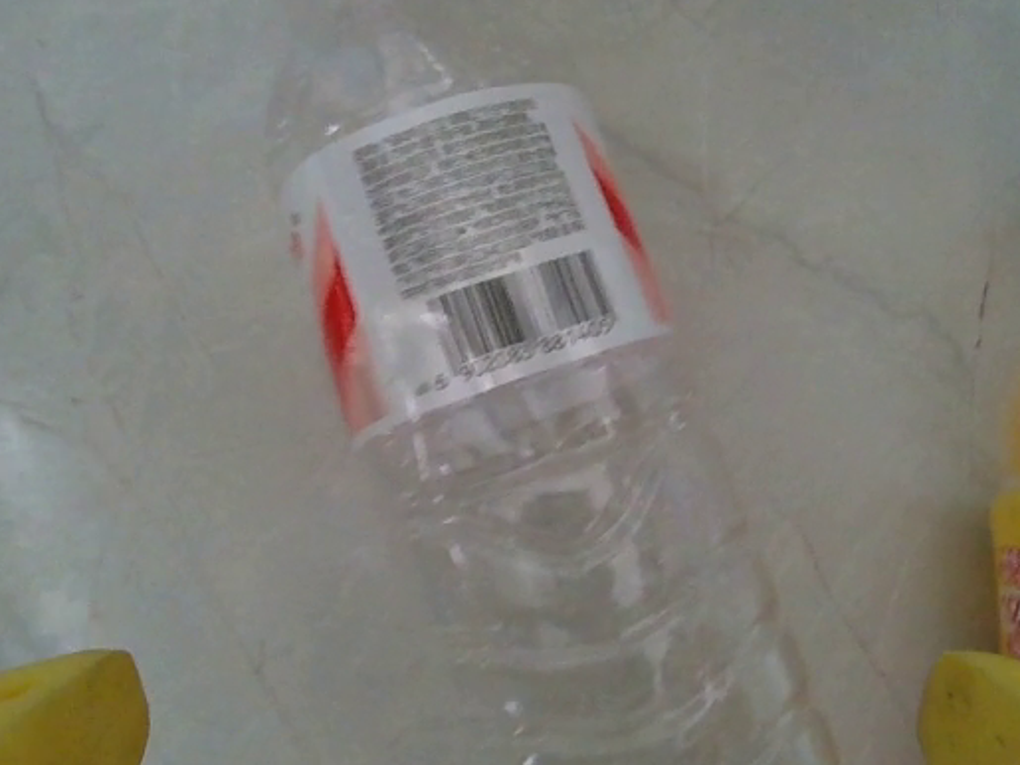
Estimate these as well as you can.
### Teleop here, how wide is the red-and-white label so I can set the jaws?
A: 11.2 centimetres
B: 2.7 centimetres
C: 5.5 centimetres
C: 5.5 centimetres

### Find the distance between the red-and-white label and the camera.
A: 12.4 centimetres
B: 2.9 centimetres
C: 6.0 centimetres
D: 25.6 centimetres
A: 12.4 centimetres

